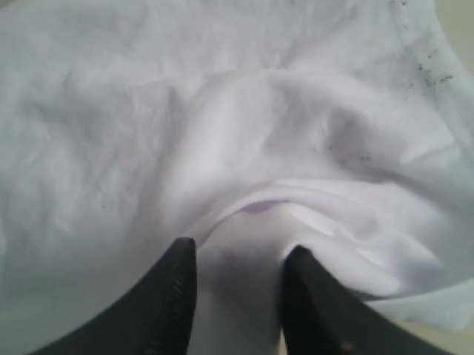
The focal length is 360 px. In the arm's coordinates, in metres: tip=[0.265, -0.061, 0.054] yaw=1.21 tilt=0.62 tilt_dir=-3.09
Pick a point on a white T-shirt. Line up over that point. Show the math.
White T-shirt: at (223, 111)
Spot straight below the gripper: (271, 251)
Offset right in the picture ≈ -0.028 m
Offset up in the picture ≈ 0.081 m
Picture right, in the arm's axes = (cos(yaw), sin(yaw)) = (cos(1.21), sin(1.21)) = (0.353, 0.936)
Picture up, in the arm's axes = (-sin(yaw), cos(yaw)) = (-0.936, 0.353)
Move = offset right × picture right + offset up × picture up = -0.028 × (0.353, 0.936) + 0.081 × (-0.936, 0.353) = (-0.086, 0.002) m
Target = tip + move = (0.265, -0.061) + (-0.086, 0.002) = (0.179, -0.059) m
Length of the move = √((-0.086)² + 0.002²) = 0.086 m
Lined up already (within 0.02 m)? 0.086 ≥ 0.02, so no
